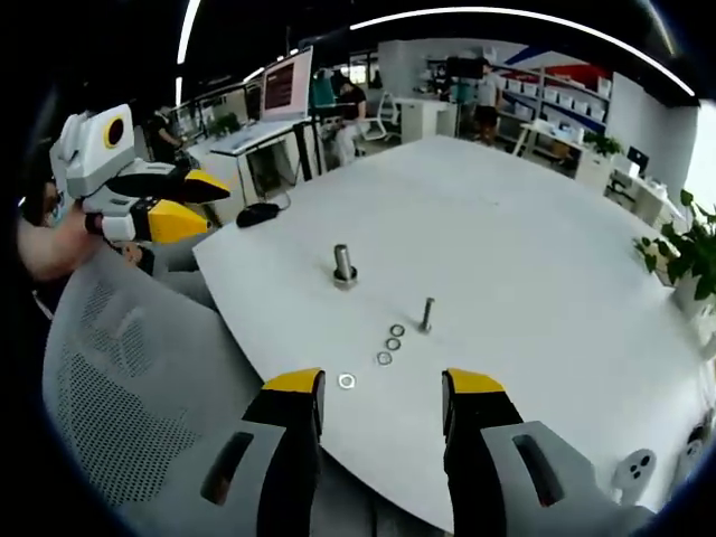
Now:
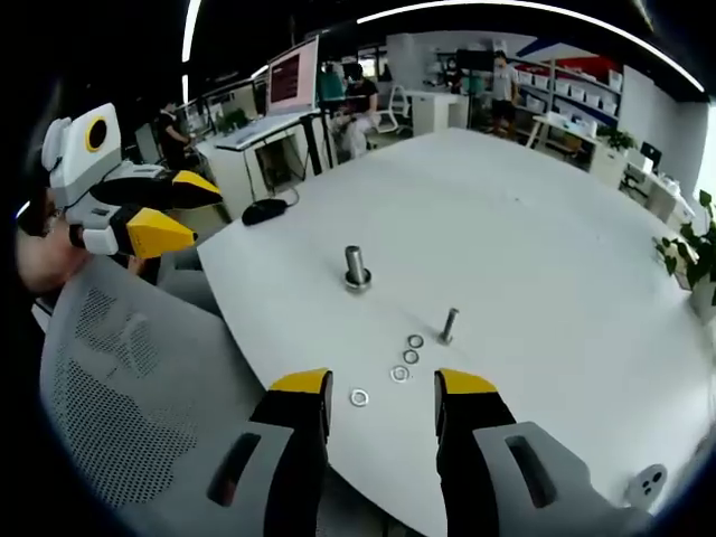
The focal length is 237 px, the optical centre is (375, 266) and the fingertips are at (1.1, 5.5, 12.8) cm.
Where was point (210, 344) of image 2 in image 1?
[208, 336]
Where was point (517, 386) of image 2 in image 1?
[504, 370]
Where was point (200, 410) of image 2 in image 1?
[199, 402]
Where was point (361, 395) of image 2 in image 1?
[348, 379]
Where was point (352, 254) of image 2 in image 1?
[341, 252]
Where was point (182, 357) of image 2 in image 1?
[182, 349]
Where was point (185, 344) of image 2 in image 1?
[185, 334]
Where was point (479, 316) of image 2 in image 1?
[458, 308]
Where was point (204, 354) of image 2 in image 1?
[202, 346]
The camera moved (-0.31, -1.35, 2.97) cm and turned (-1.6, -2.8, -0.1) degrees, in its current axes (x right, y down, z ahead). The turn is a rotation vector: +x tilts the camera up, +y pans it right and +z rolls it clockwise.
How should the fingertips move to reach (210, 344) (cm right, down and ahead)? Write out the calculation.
In image 1: (208, 336)
Lens distortion: too large to triangulate
Estimated depth ≈ 24.6 cm
Right of the camera ≈ -21.8 cm
Down from the camera ≈ 10.3 cm
From the fingertips = (right, down, depth) − fingertips = (-21.8, 10.3, 24.6) − (1.1, 5.5, 12.8) = (-22.9, 4.8, 11.8) cm
Between the fingers? no
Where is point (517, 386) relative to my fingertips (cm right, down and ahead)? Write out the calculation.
In image 1: (504, 370)
Lens distortion: too large to triangulate
Estimated depth ≈ 20.0 cm
Right of the camera ≈ 15.5 cm
Down from the camera ≈ 13.1 cm
From the fingertips = (right, down, depth) − fingertips = (15.5, 13.1, 20.0) − (1.1, 5.5, 12.8) = (14.4, 7.6, 7.2) cm
Between the fingers? no
